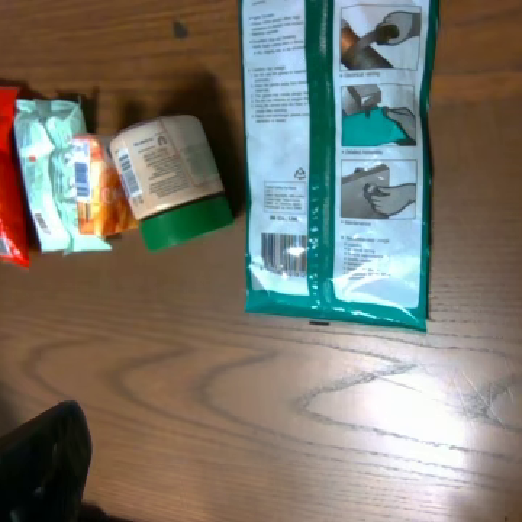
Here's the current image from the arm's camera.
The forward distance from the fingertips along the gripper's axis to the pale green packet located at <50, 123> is 31.7 centimetres.
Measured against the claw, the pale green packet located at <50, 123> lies left.
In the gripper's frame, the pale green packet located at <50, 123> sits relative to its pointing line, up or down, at 1.3 centimetres up.
